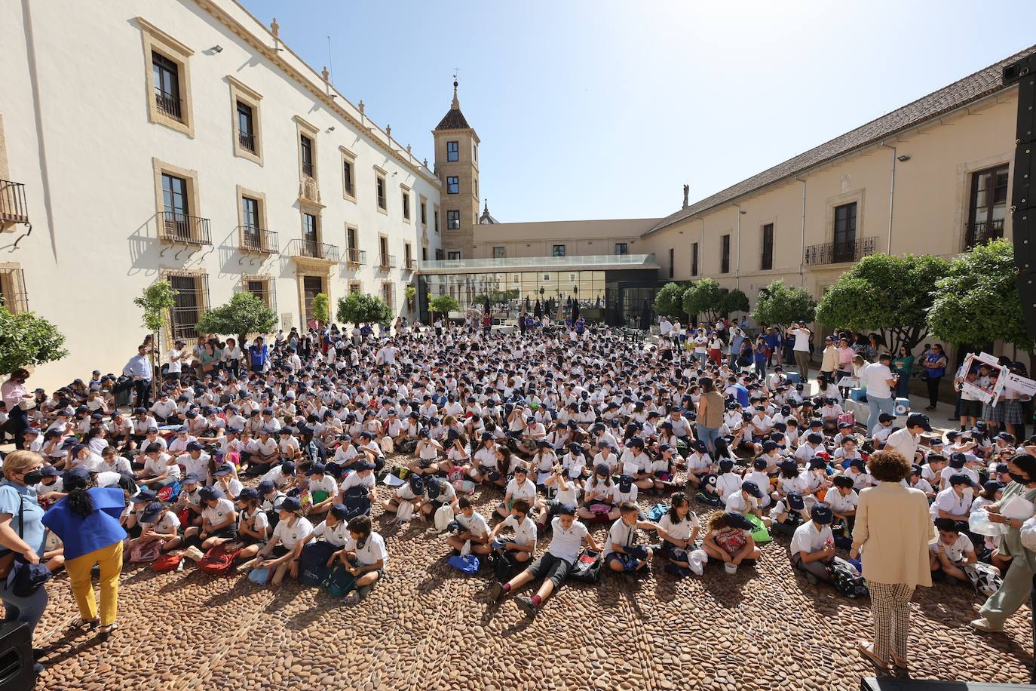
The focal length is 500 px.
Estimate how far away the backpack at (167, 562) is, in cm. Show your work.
Endpoints: (153, 562), (182, 562)
True span: about 34.4 cm
Apparent span = 182 - 153 = 29 px
Distance from the camera = focal length * true span / apparent span = 500 * 34.4 / 29 = 593.1 cm
